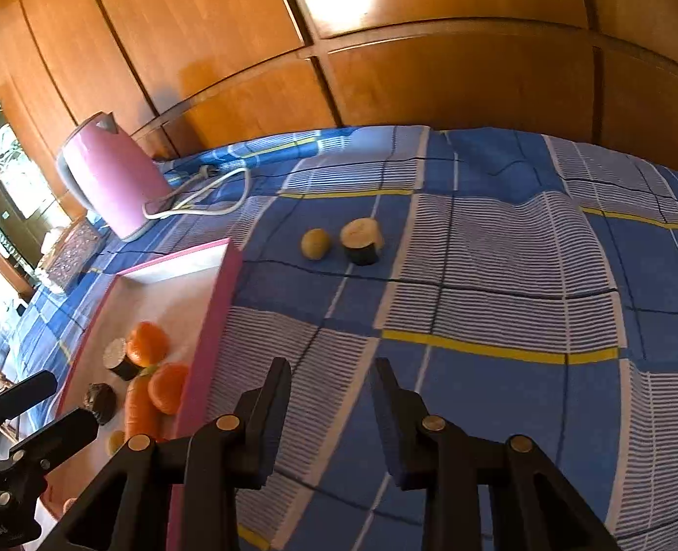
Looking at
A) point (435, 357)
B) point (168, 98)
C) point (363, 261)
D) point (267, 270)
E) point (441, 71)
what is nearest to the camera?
point (435, 357)

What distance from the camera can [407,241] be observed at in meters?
0.253

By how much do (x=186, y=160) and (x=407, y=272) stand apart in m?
0.540

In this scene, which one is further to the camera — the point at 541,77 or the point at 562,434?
the point at 541,77

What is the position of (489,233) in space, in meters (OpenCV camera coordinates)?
(0.127, -0.037, 0.230)

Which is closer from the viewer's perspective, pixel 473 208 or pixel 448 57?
pixel 473 208

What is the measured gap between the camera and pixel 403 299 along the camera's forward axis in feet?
0.697

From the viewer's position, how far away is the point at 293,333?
0.216 m

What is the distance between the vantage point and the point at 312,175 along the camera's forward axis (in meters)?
0.358

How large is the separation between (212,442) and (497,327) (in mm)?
176

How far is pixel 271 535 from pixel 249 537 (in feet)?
0.049

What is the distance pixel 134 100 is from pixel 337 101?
46.6cm

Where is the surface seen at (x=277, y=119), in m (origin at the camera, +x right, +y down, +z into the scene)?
(-0.099, -0.258, 0.441)

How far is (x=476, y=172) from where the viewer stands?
275mm

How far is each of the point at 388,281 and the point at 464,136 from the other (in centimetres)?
24.0

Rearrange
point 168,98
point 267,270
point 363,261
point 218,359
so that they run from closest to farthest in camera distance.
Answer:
point 218,359, point 363,261, point 267,270, point 168,98

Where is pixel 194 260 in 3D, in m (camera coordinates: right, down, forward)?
(-0.154, -0.016, 0.293)

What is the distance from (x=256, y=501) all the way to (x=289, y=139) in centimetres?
47.6

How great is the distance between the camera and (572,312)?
0.157 metres

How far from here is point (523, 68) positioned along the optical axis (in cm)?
25.6

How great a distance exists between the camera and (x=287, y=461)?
0.149 meters

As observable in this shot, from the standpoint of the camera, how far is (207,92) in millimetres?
426
